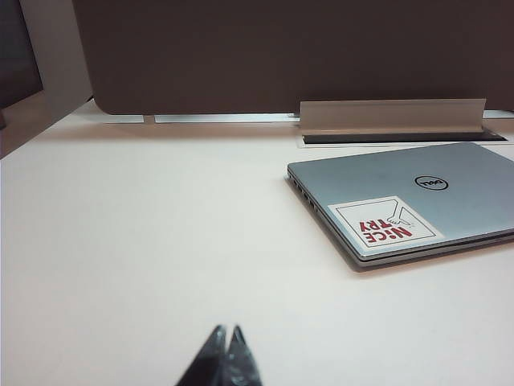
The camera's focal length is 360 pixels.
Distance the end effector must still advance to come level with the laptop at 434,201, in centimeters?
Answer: 32.6 centimeters.
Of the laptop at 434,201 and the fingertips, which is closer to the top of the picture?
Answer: The laptop at 434,201.
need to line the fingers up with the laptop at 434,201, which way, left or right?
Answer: Right.
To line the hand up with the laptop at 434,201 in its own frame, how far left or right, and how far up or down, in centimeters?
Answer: 21.5 centimeters to the right; 14.6 centimeters down.
